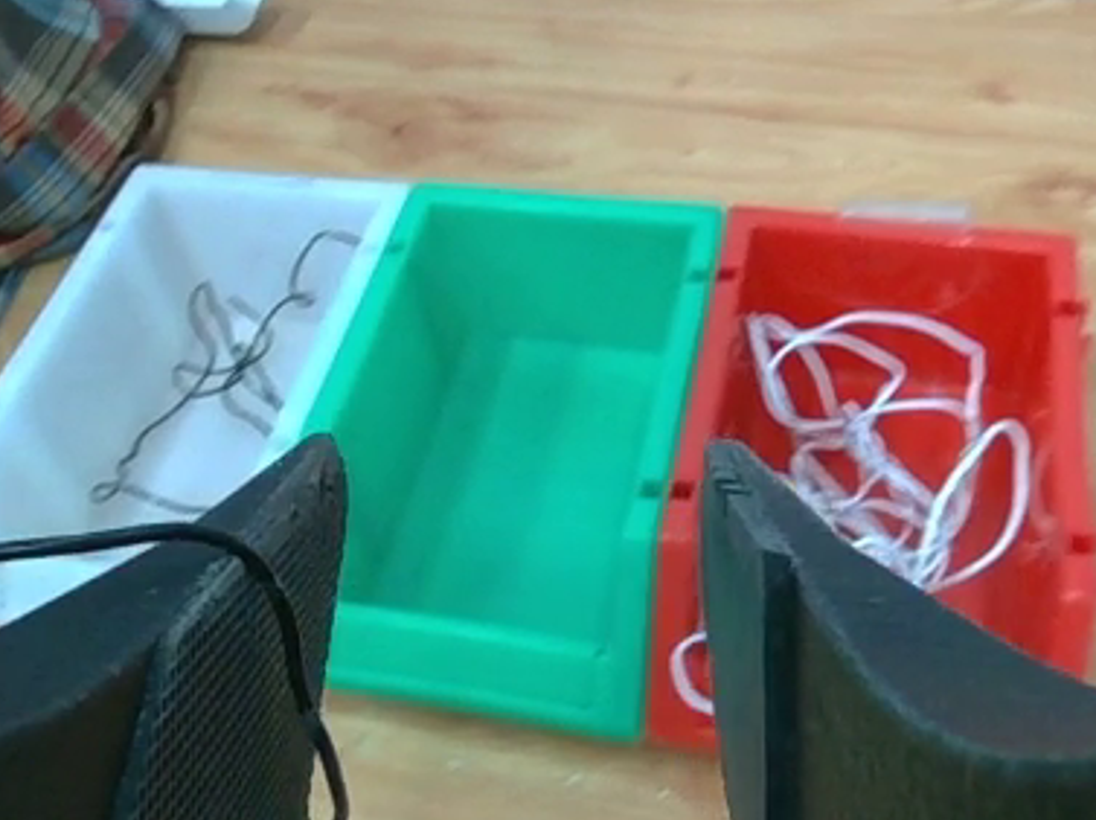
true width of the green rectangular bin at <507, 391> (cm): 11.8
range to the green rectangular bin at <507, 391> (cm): 50.4
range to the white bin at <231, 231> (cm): 50.8
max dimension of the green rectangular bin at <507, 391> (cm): 18.4
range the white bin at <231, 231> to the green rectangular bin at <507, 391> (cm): 13.0
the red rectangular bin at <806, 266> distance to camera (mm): 451
